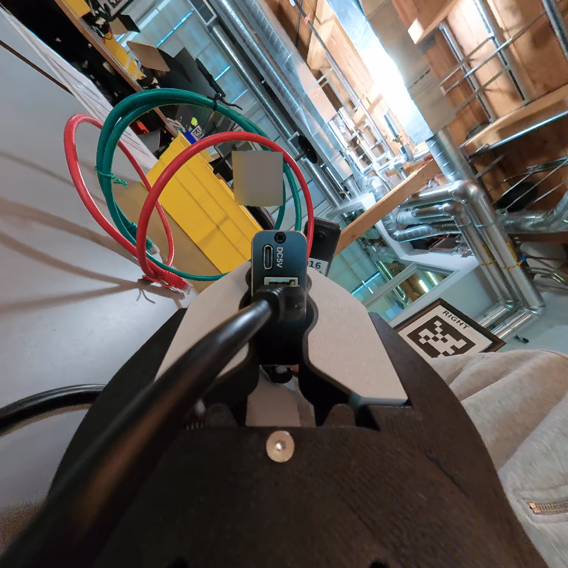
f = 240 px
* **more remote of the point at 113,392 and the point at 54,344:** point at 54,344
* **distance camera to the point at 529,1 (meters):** 1.82
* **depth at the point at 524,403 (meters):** 0.29
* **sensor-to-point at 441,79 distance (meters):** 2.21
